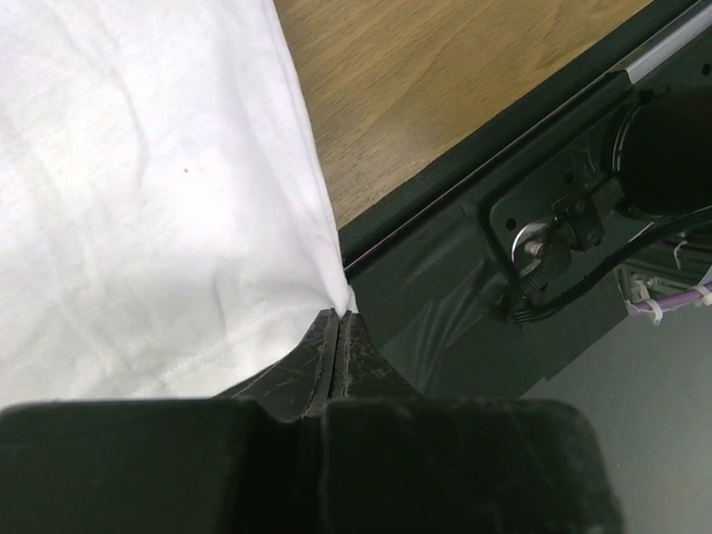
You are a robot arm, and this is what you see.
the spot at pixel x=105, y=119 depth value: 15.8 cm
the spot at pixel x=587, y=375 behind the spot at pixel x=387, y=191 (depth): 6.2 cm
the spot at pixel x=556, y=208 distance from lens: 22.5 cm
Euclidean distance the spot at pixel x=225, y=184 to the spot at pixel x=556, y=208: 16.4 cm
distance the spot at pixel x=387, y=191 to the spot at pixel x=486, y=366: 11.1 cm
